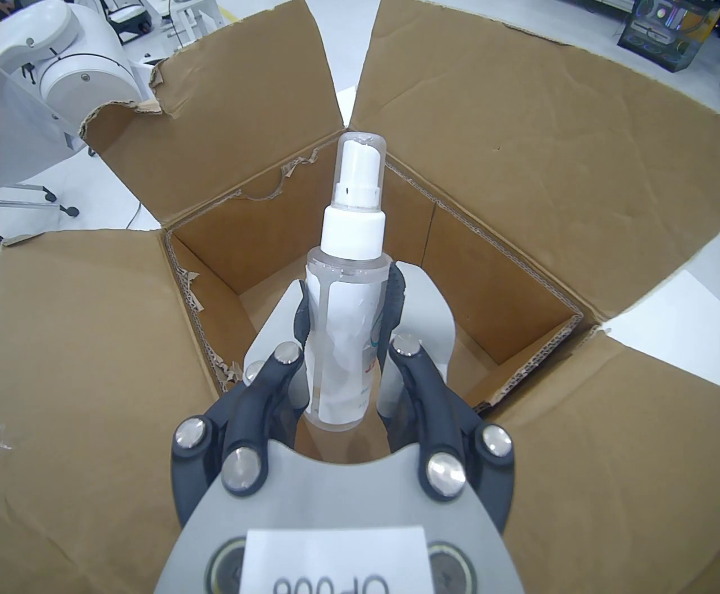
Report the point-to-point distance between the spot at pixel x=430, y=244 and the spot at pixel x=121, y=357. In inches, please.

11.0

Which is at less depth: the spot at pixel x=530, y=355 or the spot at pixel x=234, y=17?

spot at pixel x=530, y=355

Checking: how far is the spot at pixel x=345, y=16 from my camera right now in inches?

94.9

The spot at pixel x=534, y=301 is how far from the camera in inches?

7.9

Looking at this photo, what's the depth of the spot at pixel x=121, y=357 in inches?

6.9

